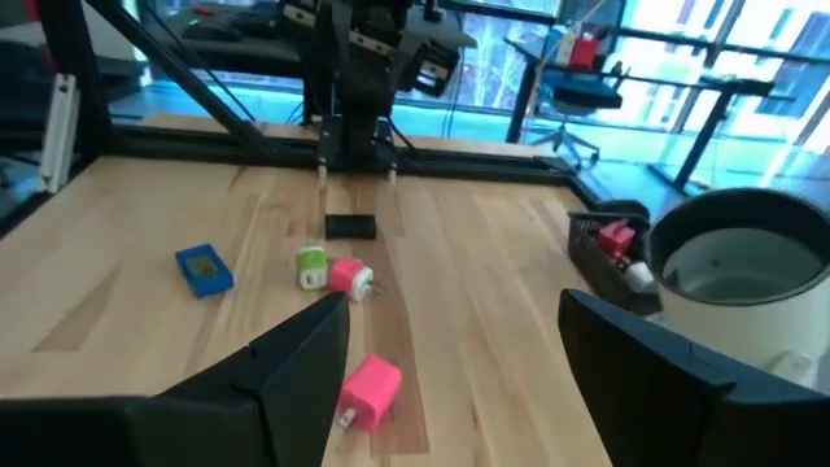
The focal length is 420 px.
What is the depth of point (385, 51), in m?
0.43
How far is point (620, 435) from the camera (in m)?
0.08
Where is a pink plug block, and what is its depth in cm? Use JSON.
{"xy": [372, 383], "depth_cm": 30.3}
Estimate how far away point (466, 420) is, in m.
0.33
